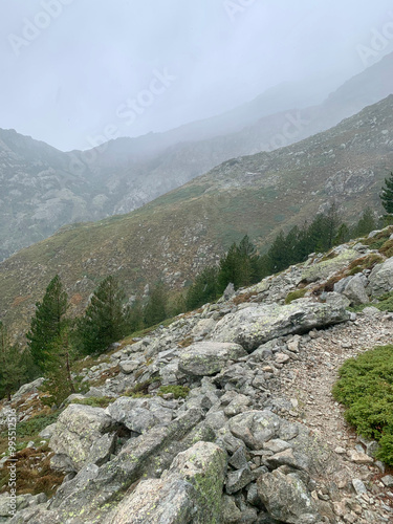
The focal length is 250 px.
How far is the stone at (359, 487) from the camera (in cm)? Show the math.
Edge pixels: (355, 478), (362, 494)
True span ≈ 33.4 cm
Apparent span = √((362 − 355)² + (494 − 478)²) = 17 px
Depth = focal length × true span / apparent span = 250 × 33.4 / 17 = 491.2 cm
